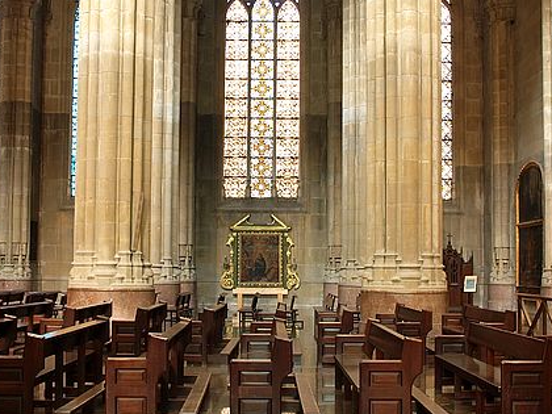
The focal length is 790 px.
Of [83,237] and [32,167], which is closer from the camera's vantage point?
[83,237]

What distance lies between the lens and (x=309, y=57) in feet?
102

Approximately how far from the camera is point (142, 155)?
16.1 meters

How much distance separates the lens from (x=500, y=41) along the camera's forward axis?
29.0 metres

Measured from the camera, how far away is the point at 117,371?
293 inches

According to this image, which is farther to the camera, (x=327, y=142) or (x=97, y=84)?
(x=327, y=142)

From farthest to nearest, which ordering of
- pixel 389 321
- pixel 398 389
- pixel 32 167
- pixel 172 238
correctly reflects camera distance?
1. pixel 32 167
2. pixel 172 238
3. pixel 389 321
4. pixel 398 389

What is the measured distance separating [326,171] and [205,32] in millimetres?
7304

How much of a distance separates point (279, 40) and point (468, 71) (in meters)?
7.62

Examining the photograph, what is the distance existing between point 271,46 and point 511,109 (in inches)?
382

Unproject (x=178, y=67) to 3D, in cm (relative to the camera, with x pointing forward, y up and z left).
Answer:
(2441, 426, 299)

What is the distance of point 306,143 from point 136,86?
1543cm

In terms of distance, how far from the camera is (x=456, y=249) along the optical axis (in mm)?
30364

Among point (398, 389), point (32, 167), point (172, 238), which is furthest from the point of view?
point (32, 167)

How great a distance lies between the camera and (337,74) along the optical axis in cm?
3036

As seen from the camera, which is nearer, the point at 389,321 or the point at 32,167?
the point at 389,321

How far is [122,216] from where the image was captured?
15.4 m

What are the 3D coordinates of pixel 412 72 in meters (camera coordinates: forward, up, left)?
(15.44, 2.62, -2.66)

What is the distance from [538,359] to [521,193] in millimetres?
21324

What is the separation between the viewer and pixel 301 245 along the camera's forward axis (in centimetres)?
3049

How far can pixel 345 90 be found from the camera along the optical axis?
22.9 meters

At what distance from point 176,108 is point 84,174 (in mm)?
7844

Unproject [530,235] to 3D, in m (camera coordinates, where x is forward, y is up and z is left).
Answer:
(26.83, -0.99, -8.73)
